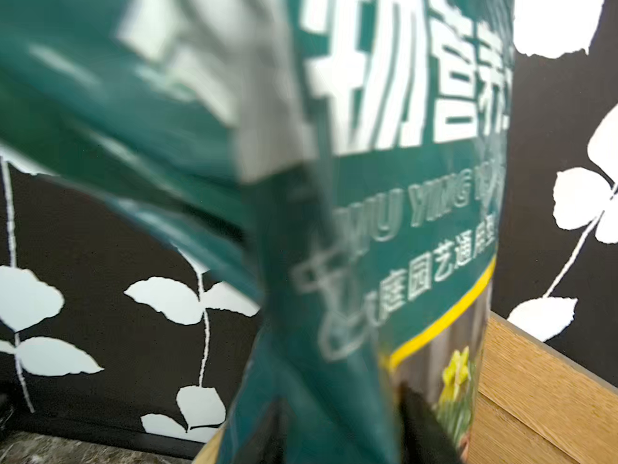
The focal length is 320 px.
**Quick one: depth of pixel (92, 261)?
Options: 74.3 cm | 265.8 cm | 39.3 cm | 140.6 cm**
39.3 cm

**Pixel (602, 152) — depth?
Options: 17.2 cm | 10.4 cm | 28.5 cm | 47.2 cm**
28.5 cm

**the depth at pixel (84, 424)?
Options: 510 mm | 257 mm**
510 mm

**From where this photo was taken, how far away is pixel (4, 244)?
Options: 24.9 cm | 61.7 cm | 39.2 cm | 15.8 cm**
39.2 cm

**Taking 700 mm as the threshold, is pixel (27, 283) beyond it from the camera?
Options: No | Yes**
No

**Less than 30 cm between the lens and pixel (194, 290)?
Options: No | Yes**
No

